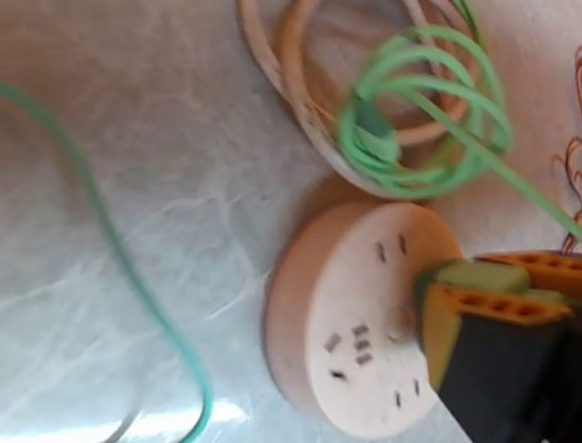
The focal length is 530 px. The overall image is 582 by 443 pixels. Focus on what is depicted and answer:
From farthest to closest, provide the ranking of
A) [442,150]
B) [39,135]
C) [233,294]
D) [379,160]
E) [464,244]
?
[464,244] > [442,150] > [379,160] > [233,294] > [39,135]

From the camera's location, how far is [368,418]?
21.0 cm

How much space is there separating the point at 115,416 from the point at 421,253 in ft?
0.46

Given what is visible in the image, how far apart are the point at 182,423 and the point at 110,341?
0.04 metres

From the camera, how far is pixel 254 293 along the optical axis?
20.6 cm

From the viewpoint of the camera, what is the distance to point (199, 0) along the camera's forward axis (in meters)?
0.18

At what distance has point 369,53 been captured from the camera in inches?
9.37

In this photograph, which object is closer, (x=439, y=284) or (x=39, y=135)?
(x=39, y=135)

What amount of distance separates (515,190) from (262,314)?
0.671ft

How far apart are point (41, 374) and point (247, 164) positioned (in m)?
0.11

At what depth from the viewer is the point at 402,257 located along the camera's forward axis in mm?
215

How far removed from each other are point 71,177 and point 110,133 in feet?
0.07

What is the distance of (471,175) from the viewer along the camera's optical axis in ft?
0.95

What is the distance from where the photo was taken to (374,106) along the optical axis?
9.49 inches

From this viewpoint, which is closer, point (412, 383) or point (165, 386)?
point (165, 386)

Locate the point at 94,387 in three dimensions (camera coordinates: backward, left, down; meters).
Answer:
(-0.168, 0.068, 0.058)

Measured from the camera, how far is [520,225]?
33.0 centimetres

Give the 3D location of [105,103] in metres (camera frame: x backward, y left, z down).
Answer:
(-0.167, 0.062, -0.040)

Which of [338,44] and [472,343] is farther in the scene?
[338,44]

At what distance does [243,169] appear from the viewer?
201 mm

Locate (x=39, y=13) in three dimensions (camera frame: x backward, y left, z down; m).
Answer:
(-0.149, 0.083, -0.069)

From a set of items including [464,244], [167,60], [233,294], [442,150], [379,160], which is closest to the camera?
[167,60]

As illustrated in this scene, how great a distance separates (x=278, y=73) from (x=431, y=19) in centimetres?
11.2
